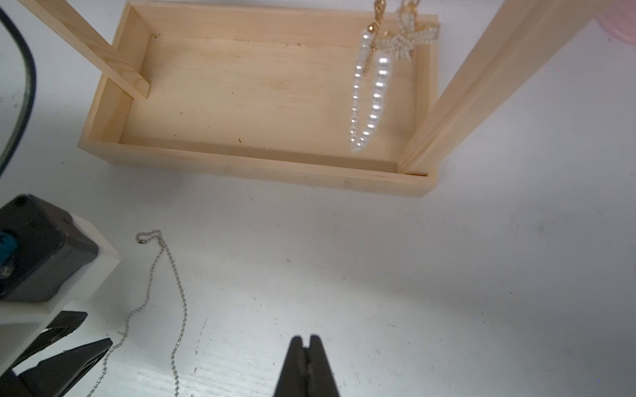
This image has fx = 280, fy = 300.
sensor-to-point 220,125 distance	26.9 centimetres
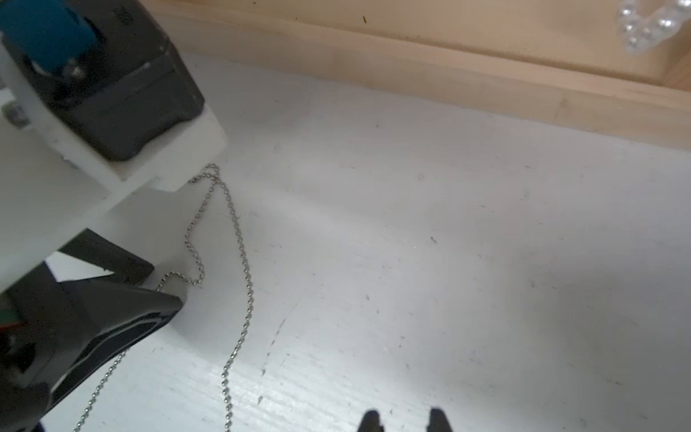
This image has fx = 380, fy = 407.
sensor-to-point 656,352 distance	15.1 centimetres
